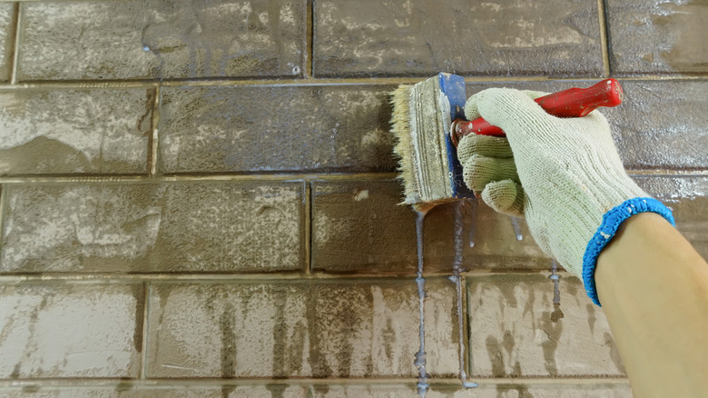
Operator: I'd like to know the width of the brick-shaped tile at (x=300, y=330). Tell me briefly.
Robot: About 8.1 centimetres, judging by the image.
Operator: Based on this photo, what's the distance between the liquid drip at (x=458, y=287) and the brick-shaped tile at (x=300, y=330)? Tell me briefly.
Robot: Best guess: 14.0 centimetres.
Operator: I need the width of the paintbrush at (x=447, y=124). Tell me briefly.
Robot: I'd estimate 10.1 centimetres.
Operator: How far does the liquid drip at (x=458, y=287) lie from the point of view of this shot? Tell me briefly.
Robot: That's 44.1 centimetres.
